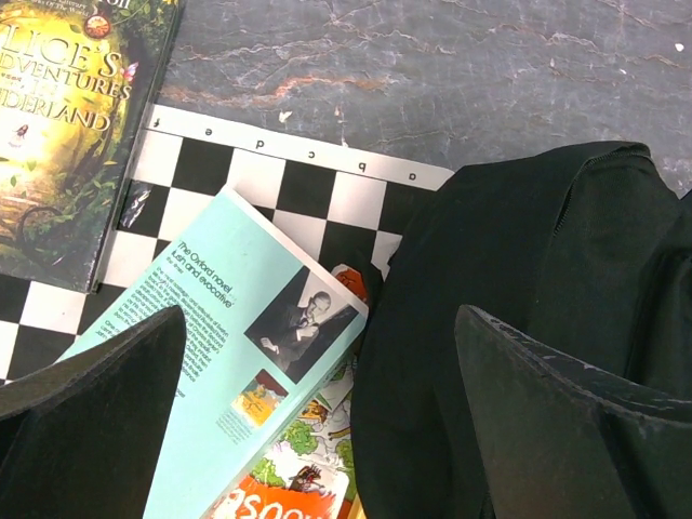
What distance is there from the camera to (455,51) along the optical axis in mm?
359

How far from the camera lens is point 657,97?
37.9 cm

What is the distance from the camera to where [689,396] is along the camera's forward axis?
0.312 meters

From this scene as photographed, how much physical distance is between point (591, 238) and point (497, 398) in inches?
8.45

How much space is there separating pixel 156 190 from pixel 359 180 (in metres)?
0.143

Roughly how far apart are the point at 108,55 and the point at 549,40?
32.8cm

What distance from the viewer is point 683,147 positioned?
37.9cm

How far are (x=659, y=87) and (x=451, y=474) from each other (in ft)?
1.153

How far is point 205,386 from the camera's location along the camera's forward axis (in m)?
0.275

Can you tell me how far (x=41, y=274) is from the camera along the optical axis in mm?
289

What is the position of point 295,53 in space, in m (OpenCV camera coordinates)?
(-0.037, -0.151, 0.341)

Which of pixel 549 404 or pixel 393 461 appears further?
pixel 393 461

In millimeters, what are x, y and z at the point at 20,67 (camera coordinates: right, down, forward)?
(-216, -127, 298)

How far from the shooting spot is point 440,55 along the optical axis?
357 mm

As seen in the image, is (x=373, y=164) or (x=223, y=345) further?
(x=373, y=164)

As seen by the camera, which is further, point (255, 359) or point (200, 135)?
point (200, 135)

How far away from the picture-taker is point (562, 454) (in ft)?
0.278

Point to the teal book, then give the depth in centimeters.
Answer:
(228, 357), 27.7 centimeters
